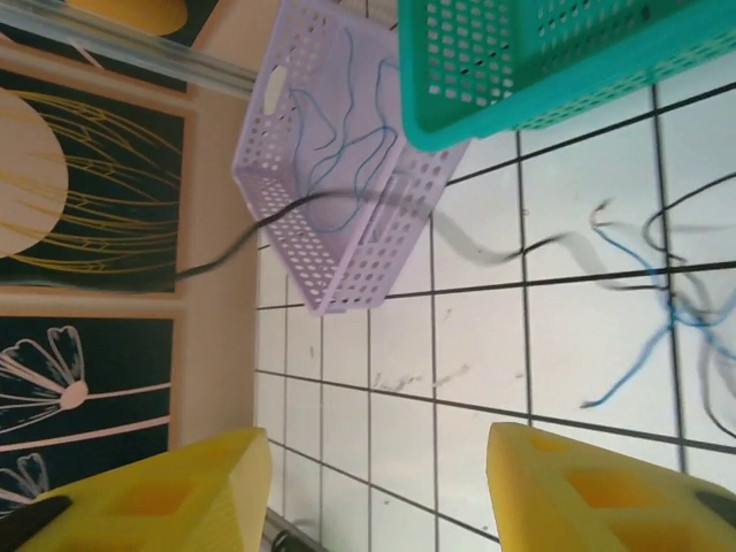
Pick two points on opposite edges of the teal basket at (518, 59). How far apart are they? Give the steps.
Physical size ≈ 16.6 cm
Edge pixels: (400, 75), (669, 75)
Apparent size = 669 - 400 = 269 px
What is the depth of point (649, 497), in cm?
6.4
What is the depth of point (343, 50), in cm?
57.5
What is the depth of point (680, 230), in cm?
26.8
